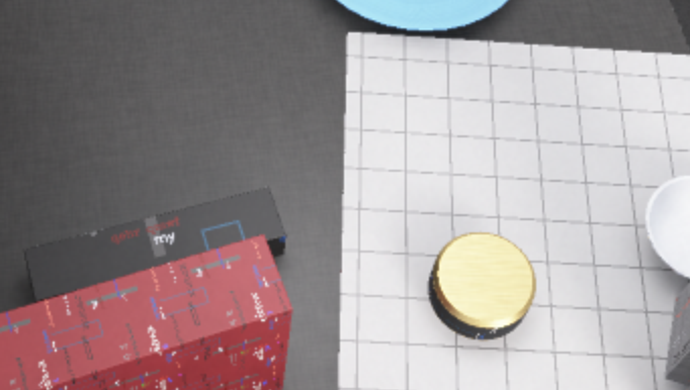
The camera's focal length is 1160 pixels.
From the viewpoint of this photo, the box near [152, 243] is 93.3 centimeters away.
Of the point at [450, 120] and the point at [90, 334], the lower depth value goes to the point at [90, 334].
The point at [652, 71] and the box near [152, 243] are 50.4 centimeters apart.
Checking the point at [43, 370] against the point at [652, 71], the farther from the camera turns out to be the point at [652, 71].
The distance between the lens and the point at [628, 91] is 109.1 centimeters.
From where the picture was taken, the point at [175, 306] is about 77.6 centimeters away.
